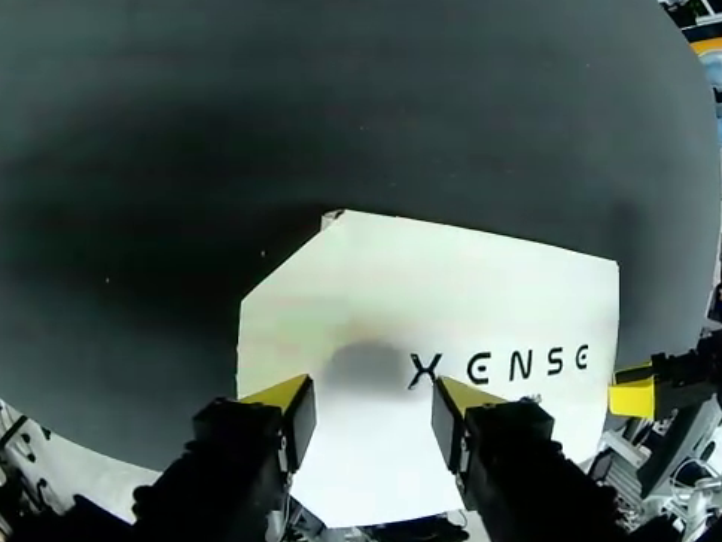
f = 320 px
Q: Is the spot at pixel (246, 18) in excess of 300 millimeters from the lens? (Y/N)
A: N.
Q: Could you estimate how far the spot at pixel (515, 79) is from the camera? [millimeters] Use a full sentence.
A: From the look of it, the spot at pixel (515, 79) is 166 millimeters from the camera.
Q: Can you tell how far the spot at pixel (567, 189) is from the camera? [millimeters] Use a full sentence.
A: From where the picture was taken, the spot at pixel (567, 189) is about 189 millimeters away.
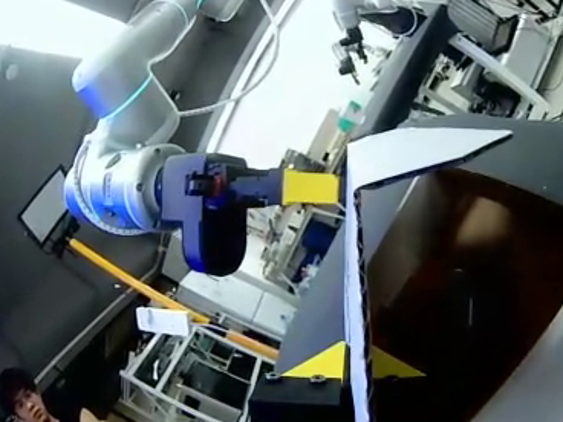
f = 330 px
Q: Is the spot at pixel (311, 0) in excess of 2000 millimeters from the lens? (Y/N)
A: Y.
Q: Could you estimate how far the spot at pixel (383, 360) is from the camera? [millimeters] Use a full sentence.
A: From the look of it, the spot at pixel (383, 360) is 89 millimeters from the camera.
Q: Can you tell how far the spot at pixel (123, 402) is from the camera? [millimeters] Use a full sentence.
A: From where the picture was taken, the spot at pixel (123, 402) is about 2697 millimeters away.
